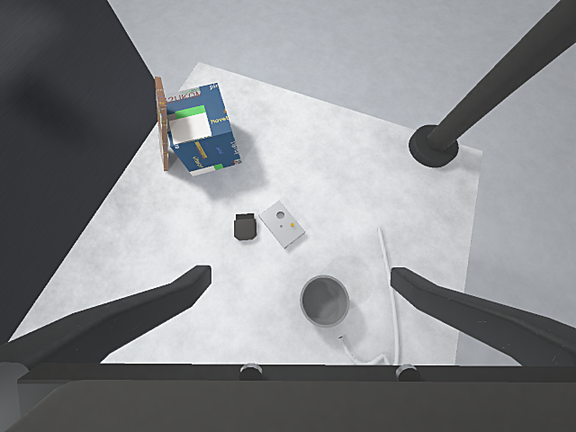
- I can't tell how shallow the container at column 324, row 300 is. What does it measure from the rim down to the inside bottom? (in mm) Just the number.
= 38
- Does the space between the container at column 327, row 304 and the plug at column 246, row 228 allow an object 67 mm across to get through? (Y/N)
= Y
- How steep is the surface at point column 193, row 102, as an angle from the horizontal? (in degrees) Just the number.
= 0
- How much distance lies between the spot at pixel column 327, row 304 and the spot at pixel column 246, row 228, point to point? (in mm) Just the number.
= 184
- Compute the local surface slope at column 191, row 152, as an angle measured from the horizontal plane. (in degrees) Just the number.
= 90
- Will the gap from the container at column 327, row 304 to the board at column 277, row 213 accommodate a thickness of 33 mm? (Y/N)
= Y
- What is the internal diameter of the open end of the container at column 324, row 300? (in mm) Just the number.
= 66
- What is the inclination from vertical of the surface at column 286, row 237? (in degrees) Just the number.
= 89
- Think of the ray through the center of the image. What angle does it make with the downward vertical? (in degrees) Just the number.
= 18
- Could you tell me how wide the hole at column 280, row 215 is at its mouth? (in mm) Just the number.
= 14
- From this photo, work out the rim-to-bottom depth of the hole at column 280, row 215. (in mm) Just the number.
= 10
